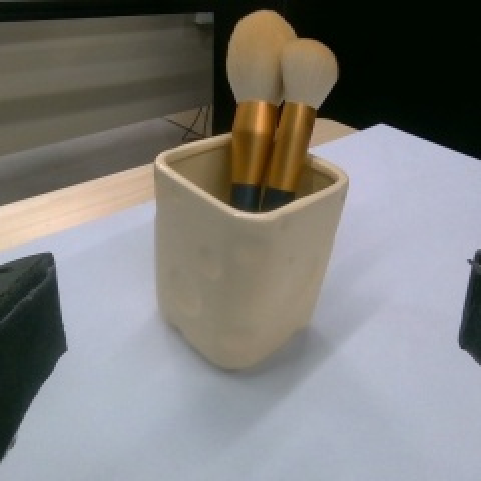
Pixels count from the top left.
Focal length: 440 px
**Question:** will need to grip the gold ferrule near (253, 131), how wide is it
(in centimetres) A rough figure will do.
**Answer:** 2 centimetres

